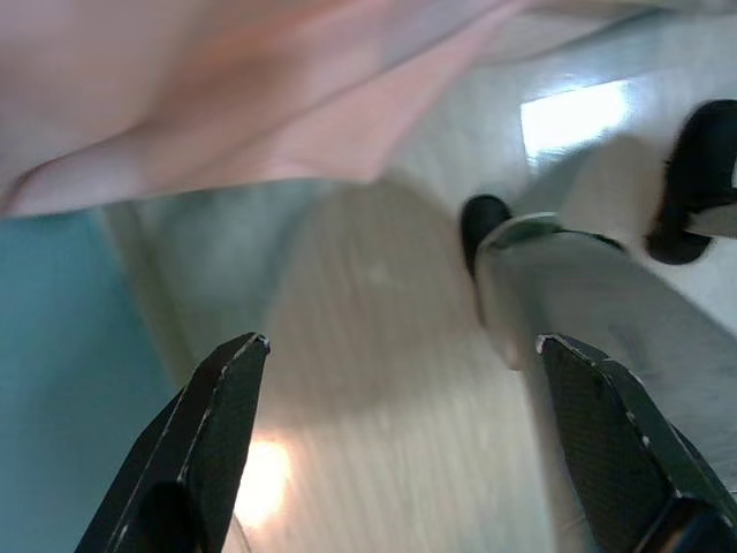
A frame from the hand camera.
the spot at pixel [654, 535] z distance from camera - 7.1 cm.
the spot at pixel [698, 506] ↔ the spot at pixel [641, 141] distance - 60.5 cm.
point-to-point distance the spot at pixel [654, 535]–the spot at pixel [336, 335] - 62.2 cm.
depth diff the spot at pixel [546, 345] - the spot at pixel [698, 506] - 4.8 cm.
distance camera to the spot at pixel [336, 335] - 68.3 cm.
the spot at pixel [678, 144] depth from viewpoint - 57.5 cm.
